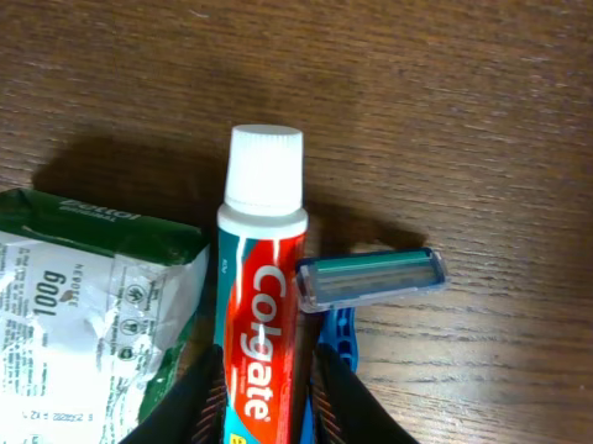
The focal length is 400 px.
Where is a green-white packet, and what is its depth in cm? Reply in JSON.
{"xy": [79, 273], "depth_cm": 8.6}
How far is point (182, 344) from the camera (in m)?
0.10
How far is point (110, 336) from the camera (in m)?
0.09
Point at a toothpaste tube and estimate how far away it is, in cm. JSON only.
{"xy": [263, 220], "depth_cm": 8.8}
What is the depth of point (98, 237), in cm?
8.9
